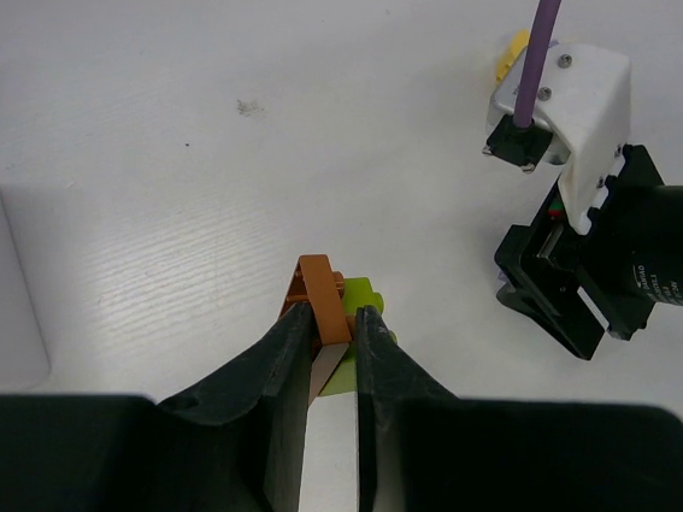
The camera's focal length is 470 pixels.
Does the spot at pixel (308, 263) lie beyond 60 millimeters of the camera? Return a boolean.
true

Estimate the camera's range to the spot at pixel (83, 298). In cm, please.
30.9 centimeters or so.

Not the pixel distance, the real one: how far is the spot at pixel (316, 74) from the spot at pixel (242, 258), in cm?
Looks like 15.2 centimeters.

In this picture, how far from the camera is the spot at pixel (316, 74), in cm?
35.9 centimeters or so.

